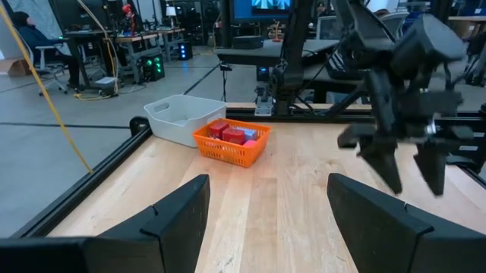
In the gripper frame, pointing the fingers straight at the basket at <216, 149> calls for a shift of 73mm left and 148mm down.
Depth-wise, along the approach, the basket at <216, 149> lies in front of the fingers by 399mm.
